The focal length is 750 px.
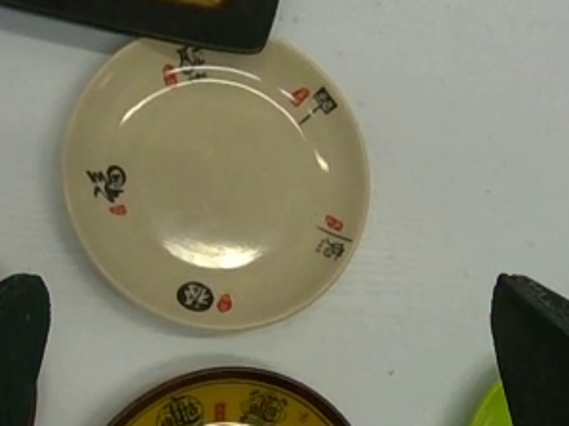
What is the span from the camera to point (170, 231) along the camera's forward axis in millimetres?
356

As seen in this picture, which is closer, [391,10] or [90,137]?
[90,137]

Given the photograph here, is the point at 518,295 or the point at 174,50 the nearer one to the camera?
the point at 518,295

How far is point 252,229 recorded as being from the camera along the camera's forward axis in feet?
1.21

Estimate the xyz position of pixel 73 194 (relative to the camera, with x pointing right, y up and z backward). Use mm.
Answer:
(-95, 8, -338)

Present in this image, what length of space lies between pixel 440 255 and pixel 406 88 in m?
0.10

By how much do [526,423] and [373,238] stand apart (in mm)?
263

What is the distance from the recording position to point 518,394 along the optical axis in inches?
5.23

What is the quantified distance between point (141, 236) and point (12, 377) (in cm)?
21.9

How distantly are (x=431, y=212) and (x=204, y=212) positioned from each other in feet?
0.41

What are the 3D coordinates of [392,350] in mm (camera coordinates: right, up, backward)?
(56, -71, -383)

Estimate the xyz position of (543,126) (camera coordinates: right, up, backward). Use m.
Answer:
(0.154, 0.051, -0.437)

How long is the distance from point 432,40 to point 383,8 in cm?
3.4

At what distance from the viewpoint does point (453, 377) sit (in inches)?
15.39

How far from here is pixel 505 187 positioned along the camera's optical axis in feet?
1.38

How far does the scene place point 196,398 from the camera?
0.34 m

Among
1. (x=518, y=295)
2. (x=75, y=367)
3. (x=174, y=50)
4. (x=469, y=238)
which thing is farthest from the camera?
(x=469, y=238)

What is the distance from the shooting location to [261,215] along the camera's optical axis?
37.0cm

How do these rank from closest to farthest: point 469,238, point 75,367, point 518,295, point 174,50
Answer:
point 518,295
point 75,367
point 174,50
point 469,238

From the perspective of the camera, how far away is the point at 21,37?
35.2cm

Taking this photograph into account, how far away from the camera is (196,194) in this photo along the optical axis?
1.189ft

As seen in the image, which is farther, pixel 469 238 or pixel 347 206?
pixel 469 238

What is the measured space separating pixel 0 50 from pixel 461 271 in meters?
0.26
